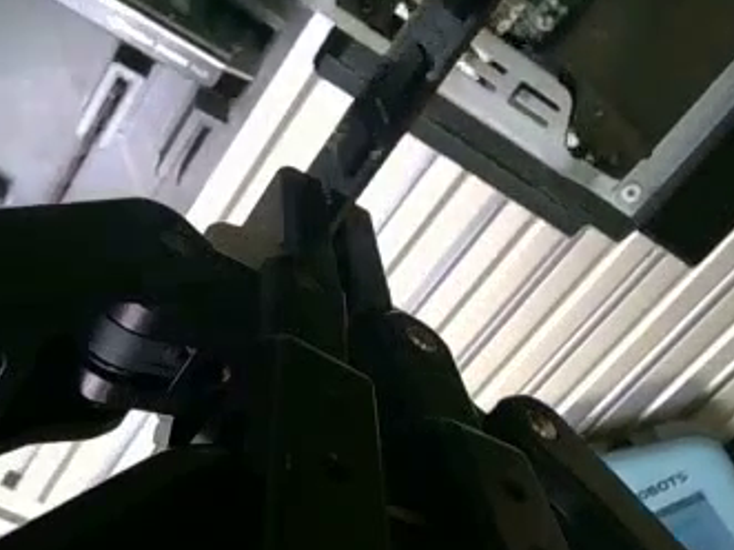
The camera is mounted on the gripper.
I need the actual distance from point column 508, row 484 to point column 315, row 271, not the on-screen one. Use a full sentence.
In the real scene, point column 508, row 484 and point column 315, row 271 are separated by 43 millimeters, point to point.

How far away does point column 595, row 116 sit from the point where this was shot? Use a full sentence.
The depth of point column 595, row 116 is 294 millimeters.

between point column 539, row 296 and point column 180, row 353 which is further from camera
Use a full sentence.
Of the two, point column 539, row 296 and point column 180, row 353, the farther is point column 539, row 296.

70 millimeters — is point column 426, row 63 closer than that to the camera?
No.

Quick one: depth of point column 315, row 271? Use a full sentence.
Point column 315, row 271 appears at a camera distance of 122 millimeters.

